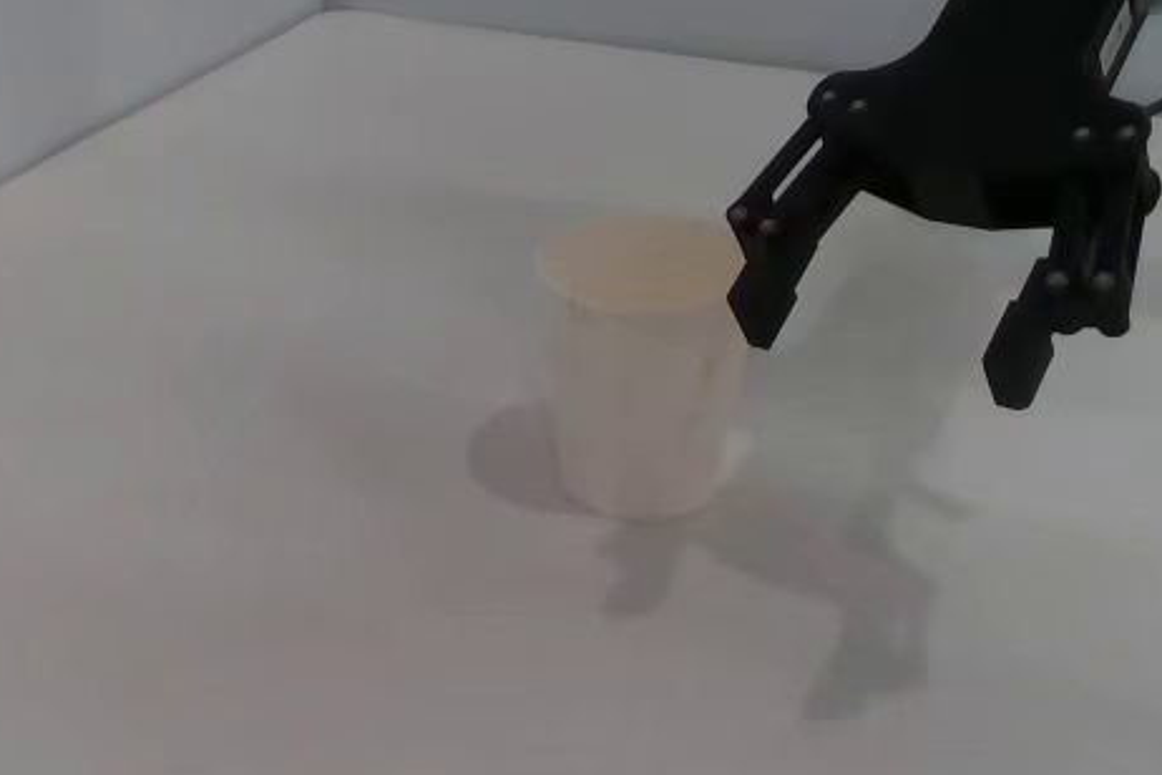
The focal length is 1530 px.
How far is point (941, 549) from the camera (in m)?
0.48
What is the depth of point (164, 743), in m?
0.39
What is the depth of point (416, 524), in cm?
47.7
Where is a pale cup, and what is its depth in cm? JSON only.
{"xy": [642, 366], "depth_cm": 45.2}
